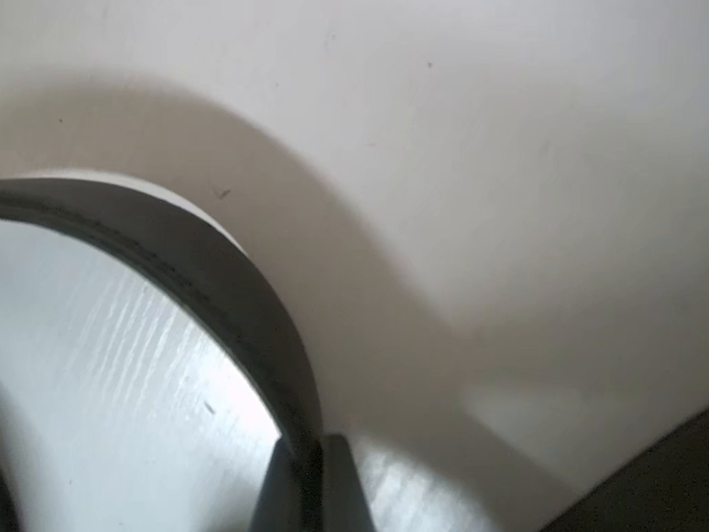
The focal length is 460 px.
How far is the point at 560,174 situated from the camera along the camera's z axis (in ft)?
0.34

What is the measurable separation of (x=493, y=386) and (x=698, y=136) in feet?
0.21

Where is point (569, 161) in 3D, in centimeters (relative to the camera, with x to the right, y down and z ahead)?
(4.6, -2.2, 10.3)

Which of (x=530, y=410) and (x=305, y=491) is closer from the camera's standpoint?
(x=305, y=491)

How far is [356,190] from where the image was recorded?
0.363 ft

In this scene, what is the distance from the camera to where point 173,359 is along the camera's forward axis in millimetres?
125

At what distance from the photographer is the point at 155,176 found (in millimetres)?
117

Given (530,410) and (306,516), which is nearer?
(306,516)

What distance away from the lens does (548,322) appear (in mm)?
110

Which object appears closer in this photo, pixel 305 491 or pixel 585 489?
pixel 305 491

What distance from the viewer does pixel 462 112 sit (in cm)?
10.4

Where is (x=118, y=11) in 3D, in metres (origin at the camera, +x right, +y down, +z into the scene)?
(-0.064, -0.064, 0.111)

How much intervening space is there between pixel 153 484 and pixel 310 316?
0.220ft

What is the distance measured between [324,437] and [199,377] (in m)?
0.04

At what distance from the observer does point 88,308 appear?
4.93 inches

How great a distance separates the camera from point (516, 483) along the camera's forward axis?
11.8cm

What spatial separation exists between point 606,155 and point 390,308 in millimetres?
56

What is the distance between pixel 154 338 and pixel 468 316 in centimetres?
8.2

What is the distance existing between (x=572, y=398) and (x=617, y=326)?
0.058 feet

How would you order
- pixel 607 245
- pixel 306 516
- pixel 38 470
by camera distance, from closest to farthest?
1. pixel 306 516
2. pixel 607 245
3. pixel 38 470

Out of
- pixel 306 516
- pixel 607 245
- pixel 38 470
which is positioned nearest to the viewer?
pixel 306 516

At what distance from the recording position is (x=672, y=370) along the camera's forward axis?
0.11m

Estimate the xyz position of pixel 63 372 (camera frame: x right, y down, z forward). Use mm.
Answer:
(-85, 29, 130)
